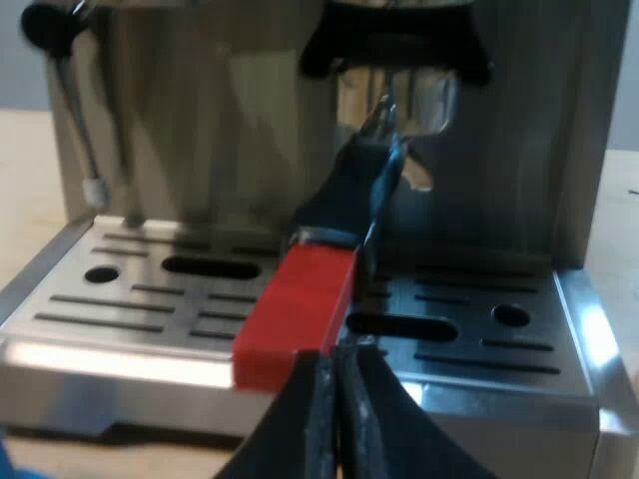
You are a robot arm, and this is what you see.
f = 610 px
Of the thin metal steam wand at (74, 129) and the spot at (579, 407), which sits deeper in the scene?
the thin metal steam wand at (74, 129)

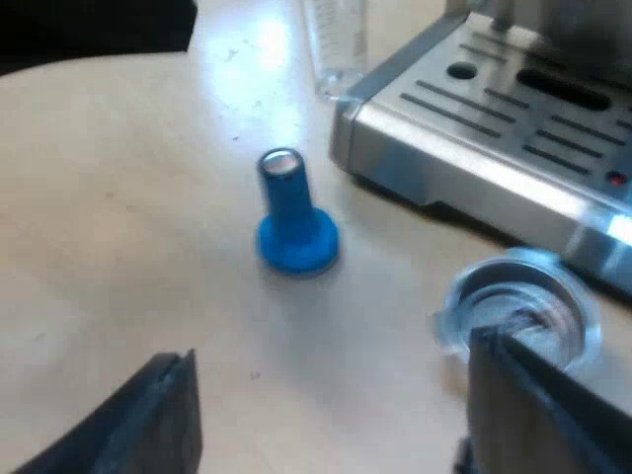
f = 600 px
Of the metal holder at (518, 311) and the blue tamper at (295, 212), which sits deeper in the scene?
the blue tamper

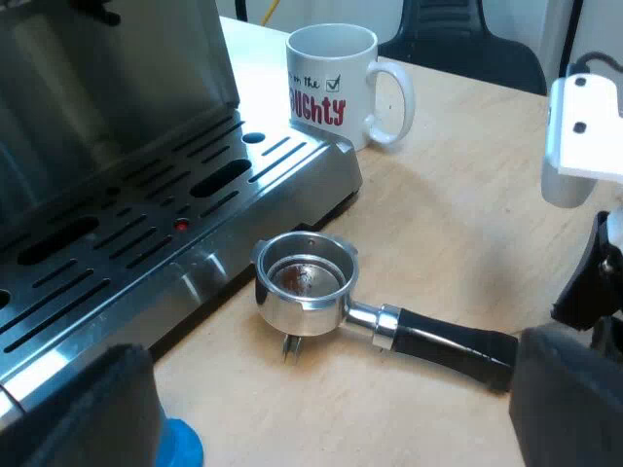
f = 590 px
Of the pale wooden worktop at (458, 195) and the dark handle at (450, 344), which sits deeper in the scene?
the pale wooden worktop

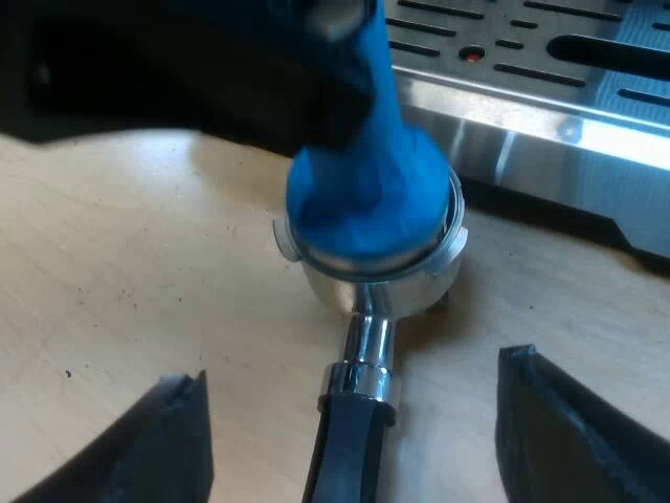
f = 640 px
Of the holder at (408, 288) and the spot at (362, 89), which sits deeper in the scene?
the holder at (408, 288)

